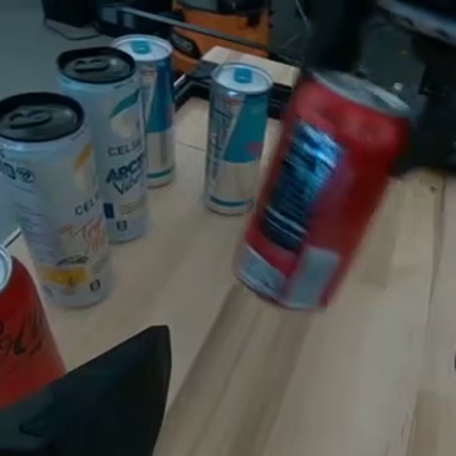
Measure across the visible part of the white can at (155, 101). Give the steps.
Physical span ~ 13.3 cm
Edges: (138, 34), (174, 173)
Apparent span = sqrt((174 - 138)**2 + (173 - 34)**2) = 144 px
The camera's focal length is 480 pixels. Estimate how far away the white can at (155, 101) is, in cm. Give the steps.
Distance = focal length * physical span / apparent span = 480 * 13.3 / 144 = 44.3 cm
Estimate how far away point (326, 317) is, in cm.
47.2
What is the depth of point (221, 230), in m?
0.47
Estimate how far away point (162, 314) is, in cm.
38.9
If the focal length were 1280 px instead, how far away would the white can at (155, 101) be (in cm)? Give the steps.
Distance = focal length * physical span / apparent span = 1280 * 13.3 / 144 = 118.2 cm
